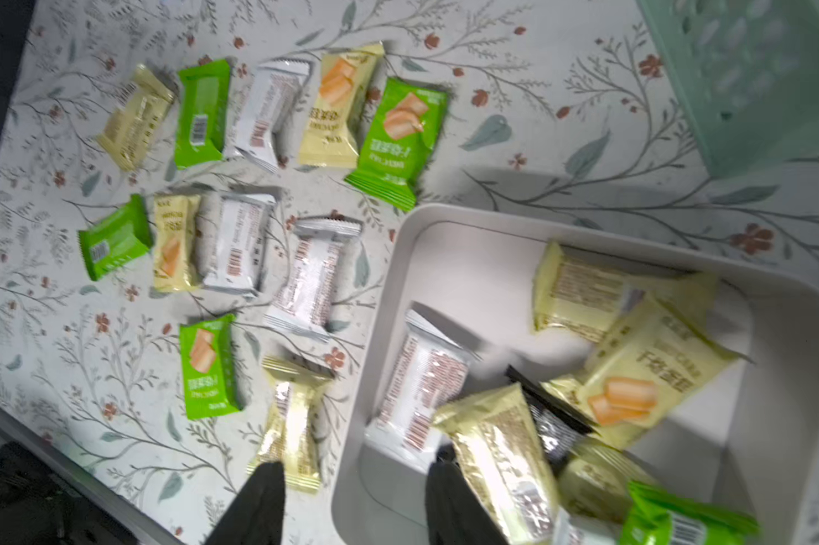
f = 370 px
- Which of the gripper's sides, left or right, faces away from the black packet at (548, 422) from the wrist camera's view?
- Left.
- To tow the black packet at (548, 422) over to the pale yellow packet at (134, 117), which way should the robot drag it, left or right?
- Left.
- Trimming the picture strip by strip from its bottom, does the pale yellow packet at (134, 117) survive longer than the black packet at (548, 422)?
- Yes.
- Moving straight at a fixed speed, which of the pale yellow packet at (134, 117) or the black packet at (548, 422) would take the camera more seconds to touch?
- The pale yellow packet.
